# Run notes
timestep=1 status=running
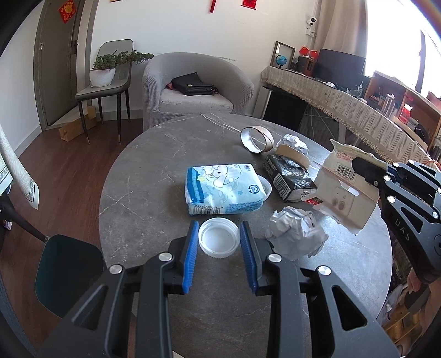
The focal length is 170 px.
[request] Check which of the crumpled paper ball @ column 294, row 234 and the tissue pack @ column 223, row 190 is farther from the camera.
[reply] the tissue pack
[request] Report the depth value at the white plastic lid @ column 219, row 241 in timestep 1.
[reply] about 0.123 m
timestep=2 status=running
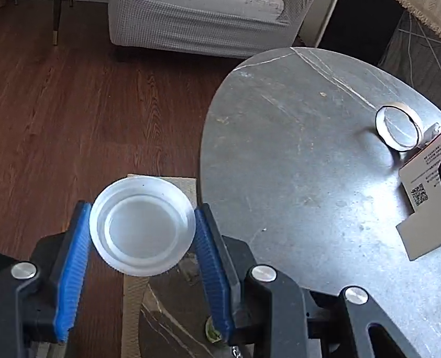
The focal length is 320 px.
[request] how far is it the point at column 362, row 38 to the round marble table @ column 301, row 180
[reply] about 1.630 m
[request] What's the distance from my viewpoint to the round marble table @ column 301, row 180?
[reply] about 0.236 m
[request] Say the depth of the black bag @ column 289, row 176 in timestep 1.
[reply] about 0.202 m
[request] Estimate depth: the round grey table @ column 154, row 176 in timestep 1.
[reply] about 0.192 m
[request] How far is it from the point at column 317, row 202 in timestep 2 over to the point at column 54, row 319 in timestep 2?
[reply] about 0.197 m
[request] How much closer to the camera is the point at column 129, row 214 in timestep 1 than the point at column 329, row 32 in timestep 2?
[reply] 1.324 m
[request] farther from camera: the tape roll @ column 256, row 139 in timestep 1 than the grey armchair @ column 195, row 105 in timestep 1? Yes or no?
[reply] no
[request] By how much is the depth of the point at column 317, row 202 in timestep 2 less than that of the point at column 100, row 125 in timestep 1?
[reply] 1.064 m
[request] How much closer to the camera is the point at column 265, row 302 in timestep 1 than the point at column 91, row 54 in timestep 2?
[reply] 0.977 m
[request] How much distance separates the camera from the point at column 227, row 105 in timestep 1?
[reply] about 1.024 m
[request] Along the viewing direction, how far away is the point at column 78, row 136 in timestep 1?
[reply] about 1.112 m
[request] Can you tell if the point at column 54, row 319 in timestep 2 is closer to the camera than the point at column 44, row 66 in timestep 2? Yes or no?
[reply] yes
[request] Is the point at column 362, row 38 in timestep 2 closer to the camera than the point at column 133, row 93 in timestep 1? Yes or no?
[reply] no
